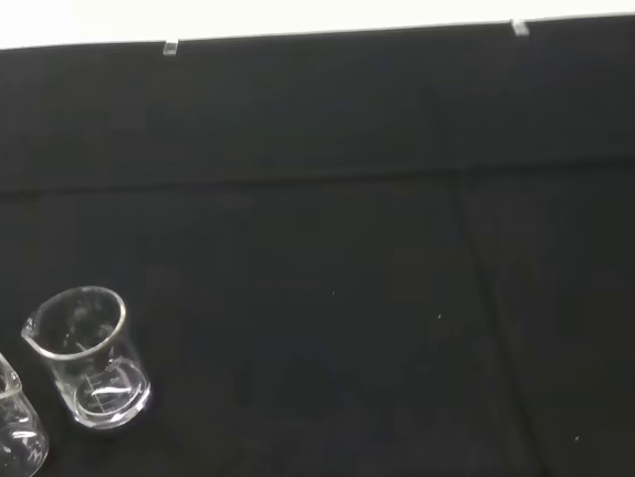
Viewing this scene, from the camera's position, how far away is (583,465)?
0.496 metres

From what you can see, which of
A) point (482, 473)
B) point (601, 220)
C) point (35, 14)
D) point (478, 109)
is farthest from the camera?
point (35, 14)

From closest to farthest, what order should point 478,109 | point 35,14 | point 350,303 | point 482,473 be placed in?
1. point 482,473
2. point 350,303
3. point 478,109
4. point 35,14

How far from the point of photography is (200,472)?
1.651ft

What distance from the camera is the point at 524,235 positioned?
2.222ft

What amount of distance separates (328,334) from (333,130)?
1.035ft

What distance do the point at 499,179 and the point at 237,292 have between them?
1.044 feet

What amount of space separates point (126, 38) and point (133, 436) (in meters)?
0.681

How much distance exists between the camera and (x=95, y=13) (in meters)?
1.006

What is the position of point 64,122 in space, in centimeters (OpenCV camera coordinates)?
(-31.1, -14.3, 84.5)

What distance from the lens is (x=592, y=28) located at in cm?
99.0

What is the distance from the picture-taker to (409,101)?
864mm

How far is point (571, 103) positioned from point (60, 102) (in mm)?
646

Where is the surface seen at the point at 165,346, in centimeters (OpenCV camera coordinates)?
(-13.2, 9.4, 58.8)

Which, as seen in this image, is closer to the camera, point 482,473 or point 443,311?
point 482,473

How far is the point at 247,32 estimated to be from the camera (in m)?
1.026

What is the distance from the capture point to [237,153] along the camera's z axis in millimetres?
790

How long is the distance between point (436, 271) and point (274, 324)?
164 mm

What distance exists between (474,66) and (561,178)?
0.250 meters

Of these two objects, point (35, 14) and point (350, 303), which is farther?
point (35, 14)

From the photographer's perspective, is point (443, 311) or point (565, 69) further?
point (565, 69)

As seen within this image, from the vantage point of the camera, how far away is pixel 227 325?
603mm

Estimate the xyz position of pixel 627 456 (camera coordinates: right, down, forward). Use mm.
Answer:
(230, 162, 500)
